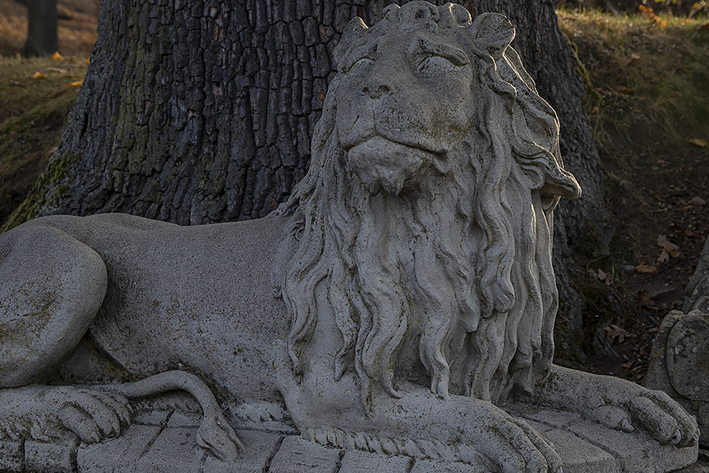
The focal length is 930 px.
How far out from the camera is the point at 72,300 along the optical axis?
10.2ft

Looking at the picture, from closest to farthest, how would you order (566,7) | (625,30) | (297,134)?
(297,134), (625,30), (566,7)

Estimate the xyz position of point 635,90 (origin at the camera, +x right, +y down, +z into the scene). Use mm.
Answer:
(1956, -1017, 6513)

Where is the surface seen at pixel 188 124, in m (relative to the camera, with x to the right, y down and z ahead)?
(-0.82, -0.56, 4.59)

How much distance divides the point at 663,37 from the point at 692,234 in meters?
2.45

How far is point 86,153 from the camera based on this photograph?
498 cm

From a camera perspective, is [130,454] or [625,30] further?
[625,30]

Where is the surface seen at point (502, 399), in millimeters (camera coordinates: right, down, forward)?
(503, 555, 3155)

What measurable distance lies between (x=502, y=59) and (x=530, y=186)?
408 millimetres

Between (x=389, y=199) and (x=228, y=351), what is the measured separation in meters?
0.76

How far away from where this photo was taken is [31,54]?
1359 centimetres

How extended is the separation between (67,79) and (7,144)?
1.42 metres

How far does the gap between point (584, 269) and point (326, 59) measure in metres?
1.81

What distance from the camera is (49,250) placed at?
3.16 m

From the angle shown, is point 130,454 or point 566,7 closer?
point 130,454

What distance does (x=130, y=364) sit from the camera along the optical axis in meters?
3.24

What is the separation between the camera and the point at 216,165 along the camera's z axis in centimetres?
449

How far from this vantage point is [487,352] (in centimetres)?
291

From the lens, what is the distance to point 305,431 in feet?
9.59

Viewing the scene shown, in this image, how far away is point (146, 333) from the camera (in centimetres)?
319

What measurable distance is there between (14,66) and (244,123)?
17.1 feet

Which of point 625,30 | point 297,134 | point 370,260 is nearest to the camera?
point 370,260

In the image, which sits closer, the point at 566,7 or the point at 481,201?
the point at 481,201
